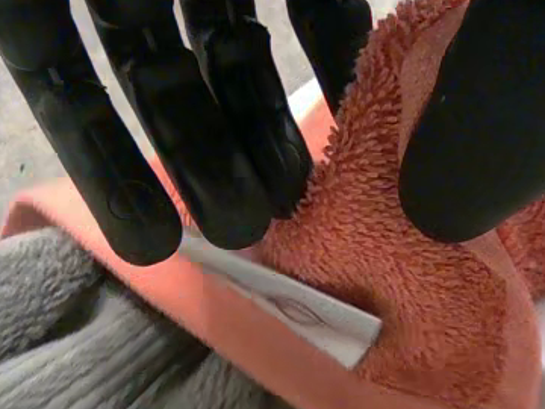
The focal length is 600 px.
<question>Check whether the distance from the camera to the spot at pixel (111, 317) is below 10 centimetres. Return a boolean.</question>
<answer>false</answer>
<question>What's the camera-distance offset of the spot at pixel (270, 9) beyond the spot at pixel (53, 373) in centimetres? Round it. Say it as you would aloud.</question>
<answer>fifty-four centimetres</answer>
<question>How much is the distance from the spot at pixel (270, 9) to the spot at pixel (170, 340) in centimetres? Round it. Say it as you would aloud.</question>
<answer>fifty-nine centimetres</answer>
<question>Is the spot at pixel (282, 44) nearer to the camera than the spot at pixel (170, 340), or the other way round?</question>
<answer>the spot at pixel (170, 340)</answer>
<question>which one closer to camera, the spot at pixel (67, 334) or the spot at pixel (14, 147)?</question>
<answer>the spot at pixel (67, 334)</answer>
